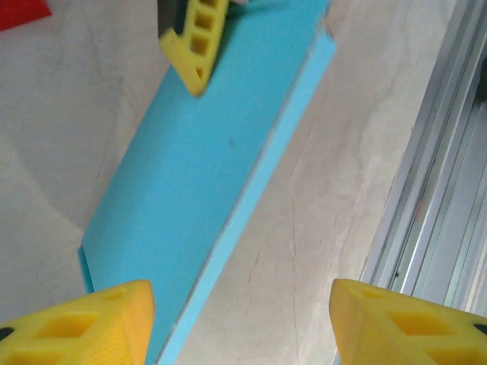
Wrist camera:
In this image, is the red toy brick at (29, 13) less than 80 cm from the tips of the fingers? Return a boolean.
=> true
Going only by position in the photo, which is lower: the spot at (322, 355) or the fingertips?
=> the spot at (322, 355)
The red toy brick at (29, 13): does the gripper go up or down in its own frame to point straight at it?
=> up
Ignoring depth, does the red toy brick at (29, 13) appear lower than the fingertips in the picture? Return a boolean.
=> false
